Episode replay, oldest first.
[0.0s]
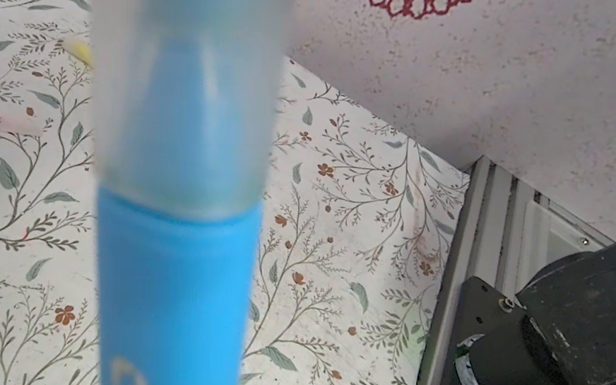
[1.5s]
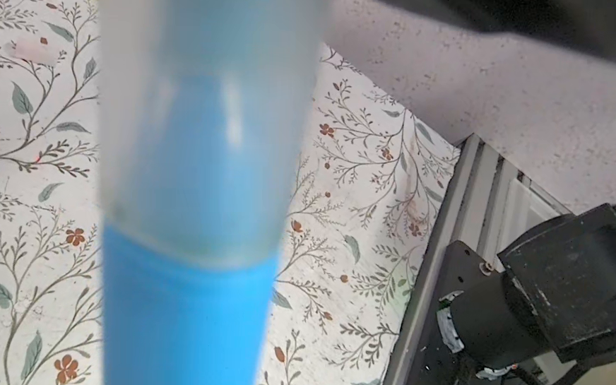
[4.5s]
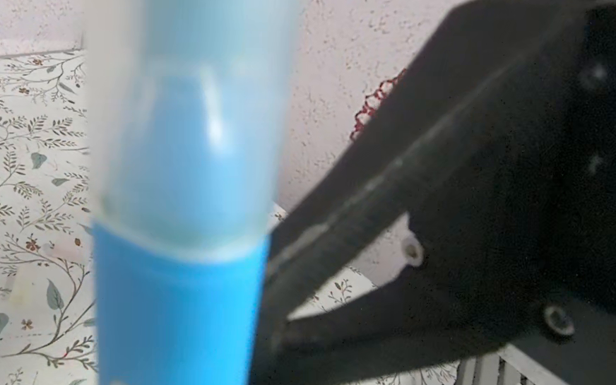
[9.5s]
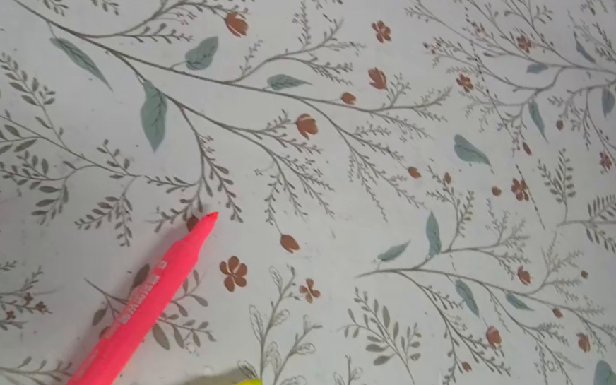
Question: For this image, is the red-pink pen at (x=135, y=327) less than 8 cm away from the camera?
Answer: No

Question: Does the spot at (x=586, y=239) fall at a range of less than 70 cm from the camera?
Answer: Yes

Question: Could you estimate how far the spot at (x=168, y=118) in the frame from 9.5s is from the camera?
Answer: 25.5 cm

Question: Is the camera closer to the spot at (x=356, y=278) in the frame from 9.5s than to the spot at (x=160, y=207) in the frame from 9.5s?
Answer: No

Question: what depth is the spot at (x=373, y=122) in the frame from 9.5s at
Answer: 34.1 cm

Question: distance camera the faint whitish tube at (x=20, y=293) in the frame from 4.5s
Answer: 35.4 cm

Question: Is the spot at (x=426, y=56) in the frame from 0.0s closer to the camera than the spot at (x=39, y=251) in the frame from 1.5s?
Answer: No

